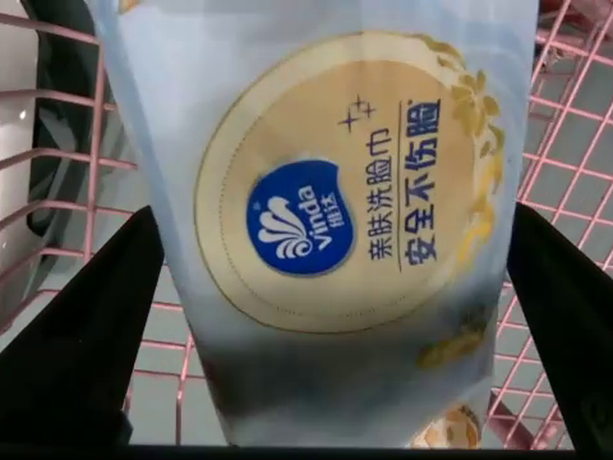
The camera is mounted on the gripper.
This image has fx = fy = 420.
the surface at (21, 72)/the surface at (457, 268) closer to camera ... The surface at (457, 268)
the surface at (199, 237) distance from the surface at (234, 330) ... 22 millimeters
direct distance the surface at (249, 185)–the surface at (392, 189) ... 26 millimeters
